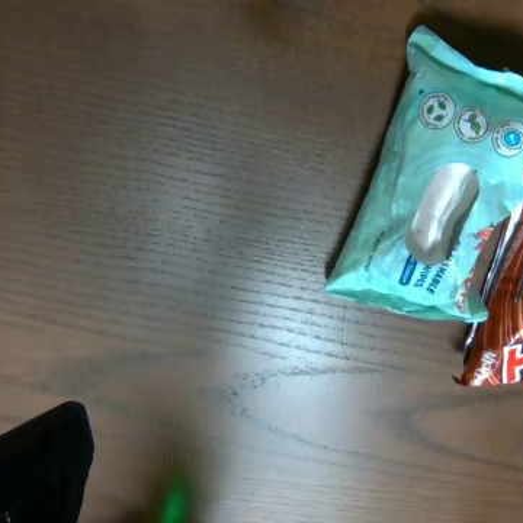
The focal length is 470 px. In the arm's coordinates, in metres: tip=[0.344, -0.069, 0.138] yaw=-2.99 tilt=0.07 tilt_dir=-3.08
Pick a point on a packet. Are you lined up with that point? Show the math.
Packet: pixel (484, 131)
Spot straight below the gripper: (293, 195)
Gap right in the image ≈ 0.072 m
Gap up in the image ≈ 0.038 m
Image right, in the arm's axes = (cos(yaw), sin(yaw)) = (cos(-2.99), sin(-2.99)) = (-0.989, -0.151)
Image up, in the arm's axes = (-sin(yaw), cos(yaw)) = (0.151, -0.989)
Move = gap right × image right + gap up × image up = 0.072 × (-0.989, -0.151) + 0.038 × (0.151, -0.989) = (-0.065, -0.048) m
Target = tip + move = (0.344, -0.069) + (-0.065, -0.048) = (0.279, -0.117) m
Length of the move = √((-0.065)² + (-0.048)²) = 0.081 m
Lined up (within 0.02 m)? 0.081 ≥ 0.02, so no
